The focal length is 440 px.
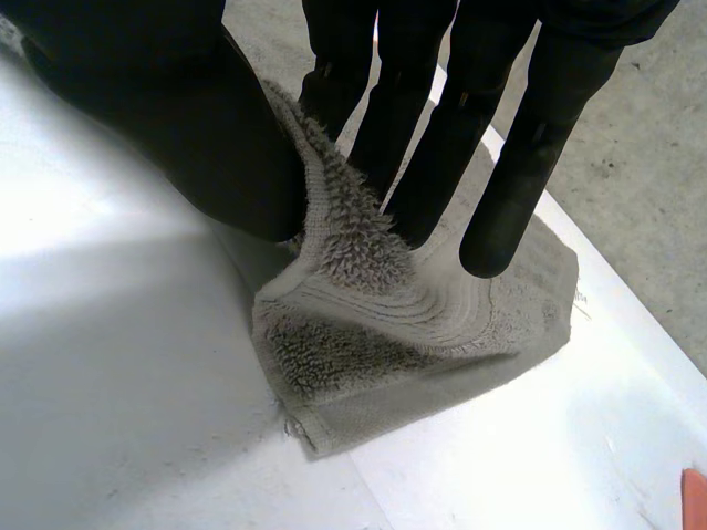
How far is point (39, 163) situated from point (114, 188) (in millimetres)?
22

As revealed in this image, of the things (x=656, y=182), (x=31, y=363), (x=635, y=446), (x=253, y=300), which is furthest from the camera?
(x=656, y=182)

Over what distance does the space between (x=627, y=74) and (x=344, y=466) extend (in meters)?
0.57

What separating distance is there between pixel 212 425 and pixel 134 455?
0.070ft

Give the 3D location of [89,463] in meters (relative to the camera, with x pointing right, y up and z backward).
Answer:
(-0.065, -0.049, -0.106)

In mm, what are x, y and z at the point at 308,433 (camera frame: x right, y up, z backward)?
(-14, -54, -139)

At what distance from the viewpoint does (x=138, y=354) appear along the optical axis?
4.90 inches

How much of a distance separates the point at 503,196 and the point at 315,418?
9.0 cm

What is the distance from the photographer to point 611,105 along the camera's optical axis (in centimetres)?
52.8

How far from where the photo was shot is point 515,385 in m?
0.23

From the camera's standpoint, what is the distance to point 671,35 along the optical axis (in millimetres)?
479

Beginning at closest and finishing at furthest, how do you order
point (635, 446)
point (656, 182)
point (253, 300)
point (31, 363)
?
point (31, 363) < point (253, 300) < point (635, 446) < point (656, 182)

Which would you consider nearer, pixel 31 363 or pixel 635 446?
pixel 31 363

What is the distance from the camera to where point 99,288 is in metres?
0.13

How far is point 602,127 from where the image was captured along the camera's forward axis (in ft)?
1.77

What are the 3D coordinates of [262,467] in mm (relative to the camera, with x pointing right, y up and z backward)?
(-27, -60, -128)

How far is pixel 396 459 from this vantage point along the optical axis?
15.4 cm

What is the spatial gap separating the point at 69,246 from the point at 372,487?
12.2 cm

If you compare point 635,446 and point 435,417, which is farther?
point 635,446

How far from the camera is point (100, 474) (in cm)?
10.7

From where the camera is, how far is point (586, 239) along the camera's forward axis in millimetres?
560

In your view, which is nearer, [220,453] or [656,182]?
[220,453]

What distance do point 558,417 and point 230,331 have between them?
0.19m
